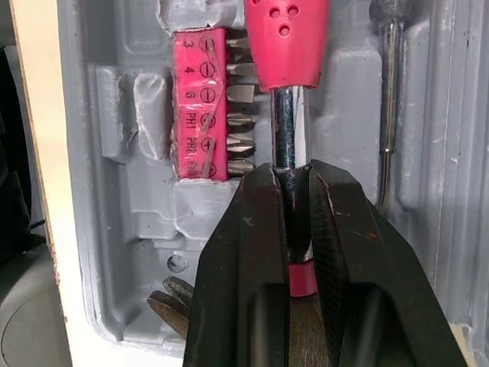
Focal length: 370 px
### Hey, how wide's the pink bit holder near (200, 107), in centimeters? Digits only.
1.5

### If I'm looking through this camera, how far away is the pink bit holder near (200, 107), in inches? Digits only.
4.2

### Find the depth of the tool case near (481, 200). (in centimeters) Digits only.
9.8

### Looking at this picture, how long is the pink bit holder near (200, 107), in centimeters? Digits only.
4.3

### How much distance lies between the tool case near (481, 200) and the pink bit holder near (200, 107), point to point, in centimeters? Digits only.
8.2

